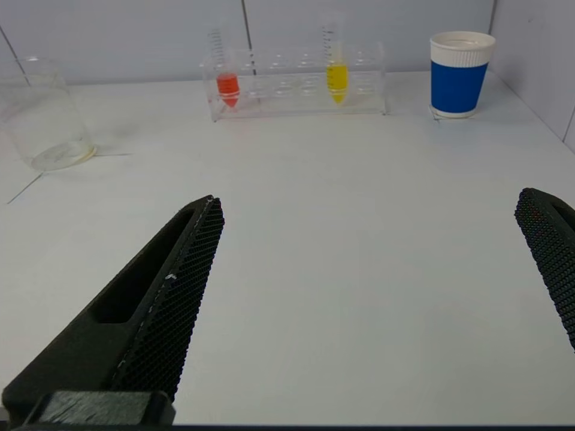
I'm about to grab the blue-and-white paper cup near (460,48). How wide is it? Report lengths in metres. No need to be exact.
~0.06 metres.
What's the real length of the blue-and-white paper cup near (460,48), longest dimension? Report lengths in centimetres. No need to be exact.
~11 centimetres.
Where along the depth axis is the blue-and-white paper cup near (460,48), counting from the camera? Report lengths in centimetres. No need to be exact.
~44 centimetres.
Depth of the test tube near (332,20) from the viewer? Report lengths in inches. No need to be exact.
~25 inches.
